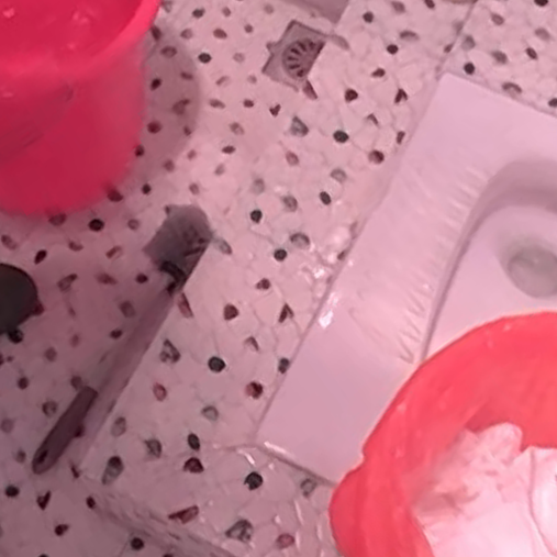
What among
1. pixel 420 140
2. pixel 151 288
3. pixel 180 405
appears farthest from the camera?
pixel 151 288

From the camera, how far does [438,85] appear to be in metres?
1.015

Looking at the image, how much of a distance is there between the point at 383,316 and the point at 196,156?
41.6 centimetres

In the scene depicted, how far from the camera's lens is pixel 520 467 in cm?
67.4

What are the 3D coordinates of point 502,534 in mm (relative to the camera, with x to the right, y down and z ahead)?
(175, 202, 672)

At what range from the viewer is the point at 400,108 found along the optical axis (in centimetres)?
100.0

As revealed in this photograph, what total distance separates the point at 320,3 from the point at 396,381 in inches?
24.40

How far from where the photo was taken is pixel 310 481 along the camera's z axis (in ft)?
2.628

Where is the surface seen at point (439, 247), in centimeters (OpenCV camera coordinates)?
(16.8, -3.0, 91.7)

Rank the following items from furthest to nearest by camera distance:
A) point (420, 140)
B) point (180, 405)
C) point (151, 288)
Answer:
point (151, 288) → point (420, 140) → point (180, 405)

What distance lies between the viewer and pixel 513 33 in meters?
1.059

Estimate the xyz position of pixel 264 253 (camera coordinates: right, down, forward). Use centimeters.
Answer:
(-1.6, -2.5, 91.5)

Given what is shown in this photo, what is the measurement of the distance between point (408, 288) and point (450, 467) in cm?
24.8

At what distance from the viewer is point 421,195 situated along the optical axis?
93.3 cm

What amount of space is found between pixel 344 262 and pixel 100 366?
329 mm

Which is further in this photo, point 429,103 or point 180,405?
point 429,103

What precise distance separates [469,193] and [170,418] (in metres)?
0.401

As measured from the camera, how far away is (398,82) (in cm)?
101.7

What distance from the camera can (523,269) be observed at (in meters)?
1.088

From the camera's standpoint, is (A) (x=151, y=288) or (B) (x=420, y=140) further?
(A) (x=151, y=288)

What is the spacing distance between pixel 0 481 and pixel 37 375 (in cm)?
13.3

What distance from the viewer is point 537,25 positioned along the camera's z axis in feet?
3.482
